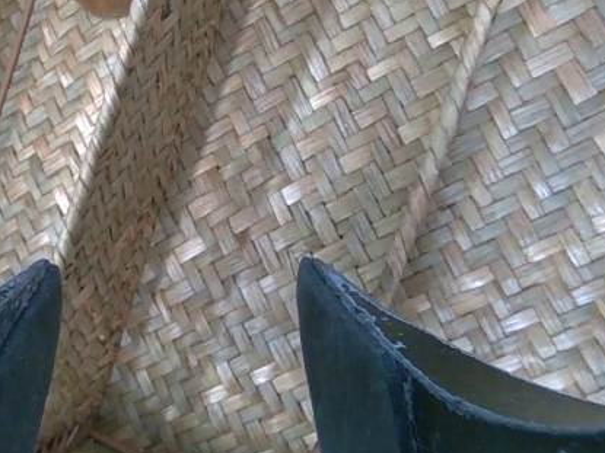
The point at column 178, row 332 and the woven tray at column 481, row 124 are 0.124 m apart.
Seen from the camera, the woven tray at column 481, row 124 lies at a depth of 0.206 m.
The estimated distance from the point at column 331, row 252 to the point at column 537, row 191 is 0.065 m.
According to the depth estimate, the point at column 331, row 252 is 0.215 m from the camera.
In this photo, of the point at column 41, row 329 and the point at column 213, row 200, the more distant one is the point at column 213, row 200.
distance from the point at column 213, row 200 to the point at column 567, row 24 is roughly 0.124 m
